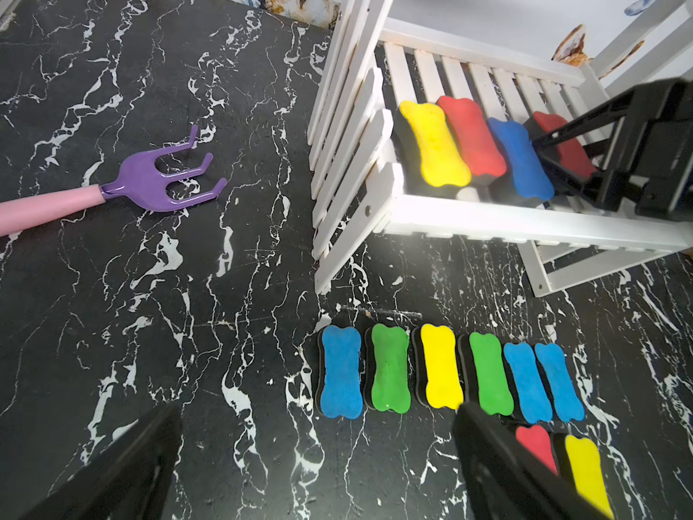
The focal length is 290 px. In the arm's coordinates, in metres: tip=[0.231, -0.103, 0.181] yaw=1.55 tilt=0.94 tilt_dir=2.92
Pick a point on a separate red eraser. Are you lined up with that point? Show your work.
Separate red eraser: pixel (565, 144)
Spot straight below the gripper: (267, 409)
Offset right in the image: about 0.203 m
Offset up in the image: about 0.175 m
Image right, in the arm's axes = (cos(yaw), sin(yaw)) = (cos(1.55), sin(1.55)) = (0.021, 1.000)
Image up, in the arm's axes = (-sin(yaw), cos(yaw)) = (-1.000, 0.021)
Move = offset right * image right + offset up * image up = 0.203 * (0.021, 1.000) + 0.175 * (-1.000, 0.021) = (-0.171, 0.207) m
Target = tip + move = (0.231, -0.103) + (-0.171, 0.207) = (0.060, 0.104) m
Distance to move = sqrt((-0.171)^2 + 0.207^2) = 0.268 m
Lined up (within 0.02 m)? 0.268 >= 0.02, so no
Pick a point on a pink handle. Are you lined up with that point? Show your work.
Pink handle: pixel (92, 198)
Spot straight below the gripper: (267, 409)
Offset right in the image: about -0.172 m
Offset up in the image: about 0.164 m
Image right, in the arm's axes = (cos(yaw), sin(yaw)) = (cos(1.55), sin(1.55)) = (0.021, 1.000)
Image up, in the arm's axes = (-sin(yaw), cos(yaw)) = (-1.000, 0.021)
Move = offset right * image right + offset up * image up = -0.172 * (0.021, 1.000) + 0.164 * (-1.000, 0.021) = (-0.168, -0.169) m
Target = tip + move = (0.231, -0.103) + (-0.168, -0.169) = (0.063, -0.272) m
Distance to move = sqrt((-0.168)^2 + (-0.169)^2) = 0.238 m
Lined up (within 0.02 m)? 0.238 >= 0.02, so no
